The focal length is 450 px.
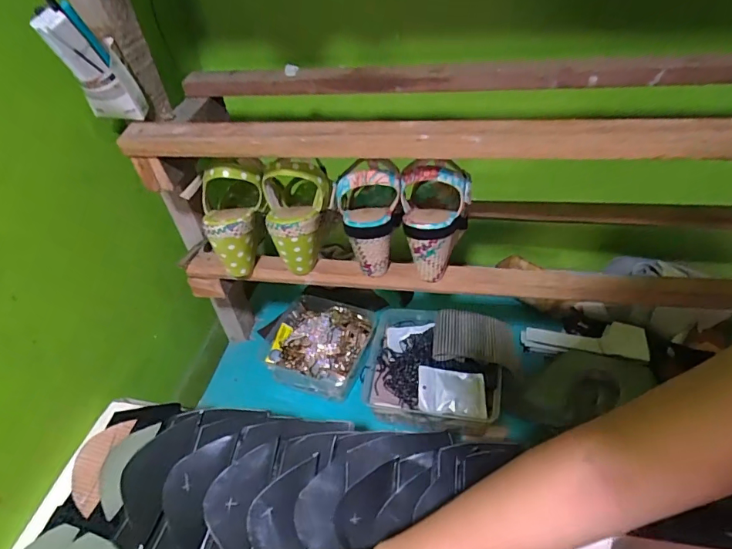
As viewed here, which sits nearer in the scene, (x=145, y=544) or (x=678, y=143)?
(x=678, y=143)

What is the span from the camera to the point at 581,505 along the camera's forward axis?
308 mm

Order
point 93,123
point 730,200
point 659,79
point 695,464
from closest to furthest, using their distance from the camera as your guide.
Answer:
point 695,464
point 659,79
point 93,123
point 730,200

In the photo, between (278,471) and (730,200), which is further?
(730,200)

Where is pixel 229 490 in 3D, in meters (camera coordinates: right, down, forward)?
(-0.149, 0.235, 0.493)

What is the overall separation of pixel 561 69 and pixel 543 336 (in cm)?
40.9

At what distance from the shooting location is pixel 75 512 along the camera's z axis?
50.4 centimetres

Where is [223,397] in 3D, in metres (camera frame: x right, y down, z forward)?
(-0.243, 0.209, 0.768)

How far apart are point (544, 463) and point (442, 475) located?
0.592 feet

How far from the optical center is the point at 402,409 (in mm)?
661

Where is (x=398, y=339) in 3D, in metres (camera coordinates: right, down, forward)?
(0.055, 0.111, 0.771)

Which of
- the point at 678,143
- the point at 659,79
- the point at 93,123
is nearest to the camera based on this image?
the point at 678,143

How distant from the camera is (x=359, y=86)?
566 mm

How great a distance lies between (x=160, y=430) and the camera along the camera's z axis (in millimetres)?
551

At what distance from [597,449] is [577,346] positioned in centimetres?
46.9

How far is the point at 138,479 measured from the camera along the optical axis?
0.52 meters

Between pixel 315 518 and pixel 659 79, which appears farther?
pixel 659 79

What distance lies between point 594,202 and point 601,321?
0.22 meters

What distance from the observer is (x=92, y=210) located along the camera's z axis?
2.038ft

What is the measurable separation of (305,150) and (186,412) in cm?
35.6

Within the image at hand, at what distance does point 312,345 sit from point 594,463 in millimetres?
492

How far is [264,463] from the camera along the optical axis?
20.10 inches

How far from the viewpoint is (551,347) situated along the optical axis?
743 millimetres
